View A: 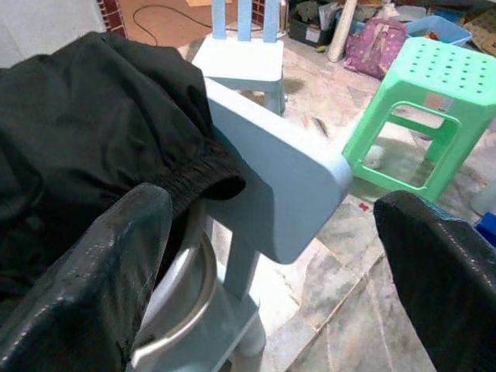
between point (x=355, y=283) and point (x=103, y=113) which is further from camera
The more distant is point (x=355, y=283).
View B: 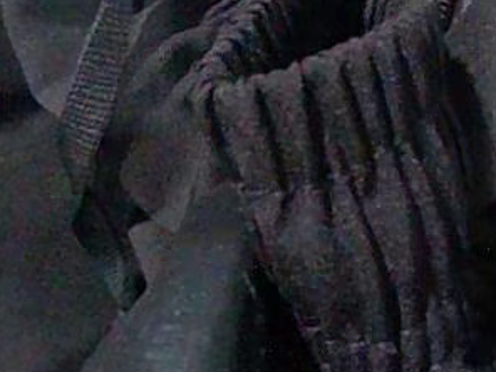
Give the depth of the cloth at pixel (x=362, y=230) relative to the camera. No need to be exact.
Roughly 75 mm.
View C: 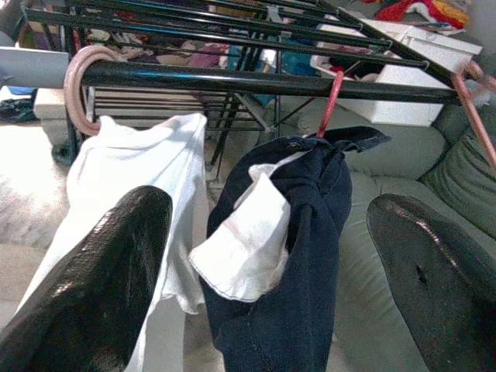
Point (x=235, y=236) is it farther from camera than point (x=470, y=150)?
No
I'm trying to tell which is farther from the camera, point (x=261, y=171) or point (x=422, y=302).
Point (x=261, y=171), I'd say.
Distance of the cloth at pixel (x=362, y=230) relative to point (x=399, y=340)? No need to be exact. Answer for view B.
That's roughly 14 mm.
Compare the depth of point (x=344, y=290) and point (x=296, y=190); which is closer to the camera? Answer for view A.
It looks like point (x=296, y=190) is nearer.
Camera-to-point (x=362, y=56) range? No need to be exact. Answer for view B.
About 74 mm from the camera.
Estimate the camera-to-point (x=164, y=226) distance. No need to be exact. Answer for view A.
Somewhere near 96 mm.
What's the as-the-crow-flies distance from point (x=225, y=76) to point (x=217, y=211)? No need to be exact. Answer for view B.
Best guess: 17 mm.
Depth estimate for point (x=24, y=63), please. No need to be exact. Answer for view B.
I'd estimate 124 mm.
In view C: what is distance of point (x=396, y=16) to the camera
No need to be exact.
Around 998 mm.
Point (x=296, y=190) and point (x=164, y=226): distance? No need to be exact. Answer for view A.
Around 226 mm, point to point.
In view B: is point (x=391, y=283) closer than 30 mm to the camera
No
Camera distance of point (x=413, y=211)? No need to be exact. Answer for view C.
That's 80 mm.
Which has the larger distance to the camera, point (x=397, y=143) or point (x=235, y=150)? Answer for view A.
Looks like point (x=397, y=143).
